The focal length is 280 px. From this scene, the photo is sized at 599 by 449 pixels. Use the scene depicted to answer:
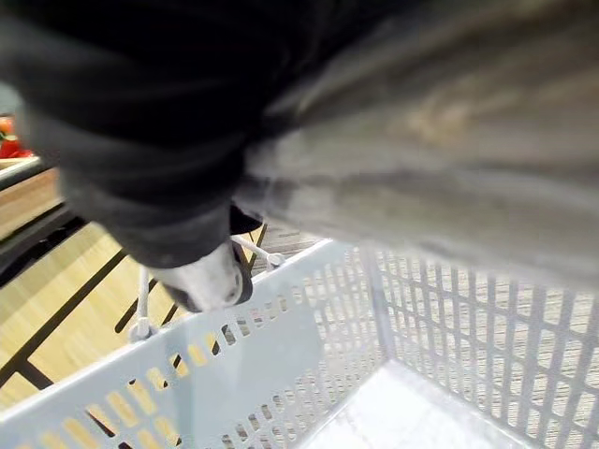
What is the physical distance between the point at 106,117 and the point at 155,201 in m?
0.020

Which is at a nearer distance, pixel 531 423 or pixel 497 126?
pixel 497 126

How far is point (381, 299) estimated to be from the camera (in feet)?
0.970

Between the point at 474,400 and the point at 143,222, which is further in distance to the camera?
the point at 474,400

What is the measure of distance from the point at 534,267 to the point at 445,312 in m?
0.240

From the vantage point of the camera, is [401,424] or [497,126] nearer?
[497,126]

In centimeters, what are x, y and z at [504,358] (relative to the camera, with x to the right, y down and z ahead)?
(16.6, 9.7, 22.1)

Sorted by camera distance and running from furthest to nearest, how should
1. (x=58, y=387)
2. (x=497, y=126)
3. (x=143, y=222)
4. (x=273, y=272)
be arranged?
(x=273, y=272)
(x=58, y=387)
(x=143, y=222)
(x=497, y=126)

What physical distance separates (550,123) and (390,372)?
32.3cm

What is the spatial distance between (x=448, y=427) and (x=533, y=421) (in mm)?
67

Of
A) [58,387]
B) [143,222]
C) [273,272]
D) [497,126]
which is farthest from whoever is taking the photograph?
[273,272]

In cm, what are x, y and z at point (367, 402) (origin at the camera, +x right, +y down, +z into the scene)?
(7.7, 17.1, 29.0)

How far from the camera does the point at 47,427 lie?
15.7cm

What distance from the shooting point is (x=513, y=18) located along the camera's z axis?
1.48 inches

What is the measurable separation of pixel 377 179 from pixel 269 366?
21.6cm

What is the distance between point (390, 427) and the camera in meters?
0.270

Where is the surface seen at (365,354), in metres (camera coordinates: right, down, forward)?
(0.077, 0.126, 0.298)

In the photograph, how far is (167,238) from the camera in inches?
2.85

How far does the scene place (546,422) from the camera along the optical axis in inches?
8.38

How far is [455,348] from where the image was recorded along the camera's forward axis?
258 mm

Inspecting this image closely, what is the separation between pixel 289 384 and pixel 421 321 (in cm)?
14.2

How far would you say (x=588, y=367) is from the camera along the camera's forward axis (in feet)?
0.600

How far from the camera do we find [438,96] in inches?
1.79
